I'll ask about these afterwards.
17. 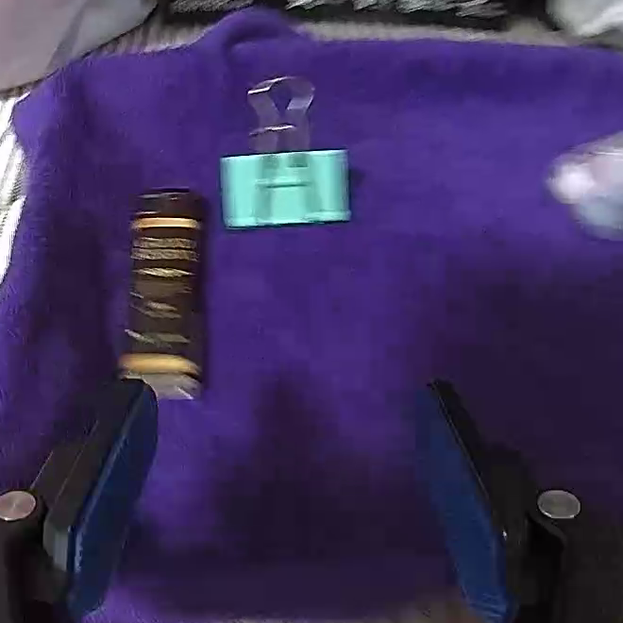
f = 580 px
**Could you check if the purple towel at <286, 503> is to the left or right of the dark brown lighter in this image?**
right

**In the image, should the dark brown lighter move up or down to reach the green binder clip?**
up

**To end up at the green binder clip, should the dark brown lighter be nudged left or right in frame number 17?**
right

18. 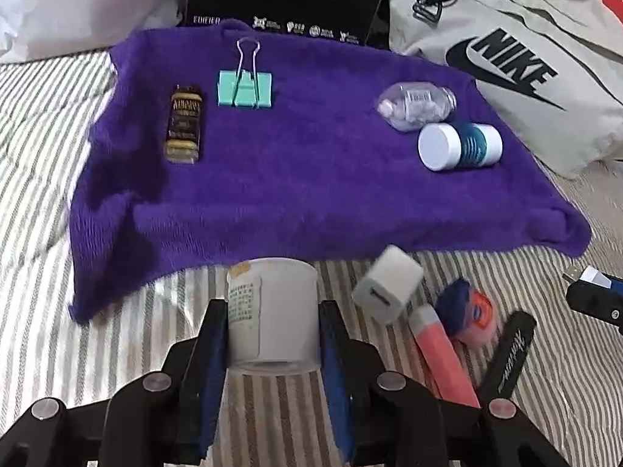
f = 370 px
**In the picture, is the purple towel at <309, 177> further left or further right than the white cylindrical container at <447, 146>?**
left

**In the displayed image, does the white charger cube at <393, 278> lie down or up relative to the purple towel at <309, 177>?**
down

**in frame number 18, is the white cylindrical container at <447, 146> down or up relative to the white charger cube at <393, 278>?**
up

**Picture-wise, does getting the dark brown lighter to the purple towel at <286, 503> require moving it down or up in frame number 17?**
down

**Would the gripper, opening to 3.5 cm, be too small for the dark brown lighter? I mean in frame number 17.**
no

